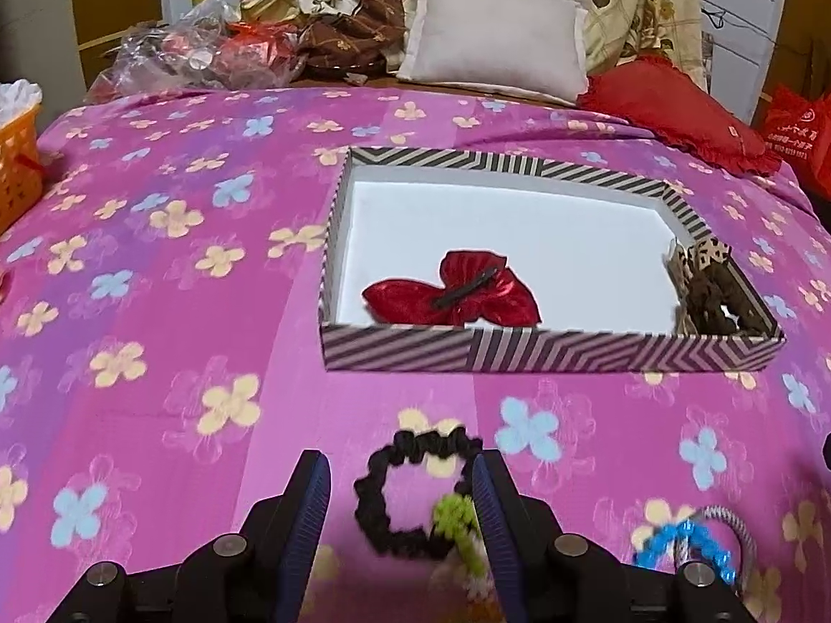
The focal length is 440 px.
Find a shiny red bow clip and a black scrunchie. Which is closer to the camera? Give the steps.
Shiny red bow clip: pixel (480, 283), depth ~ 26.6 cm
Black scrunchie: pixel (408, 448), depth ~ 20.2 cm
Depths: 20.2 < 26.6
Answer: black scrunchie
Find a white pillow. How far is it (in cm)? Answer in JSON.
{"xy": [483, 31], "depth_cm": 73.6}
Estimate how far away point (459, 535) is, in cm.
16.8
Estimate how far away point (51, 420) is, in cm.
20.4
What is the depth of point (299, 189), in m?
0.378
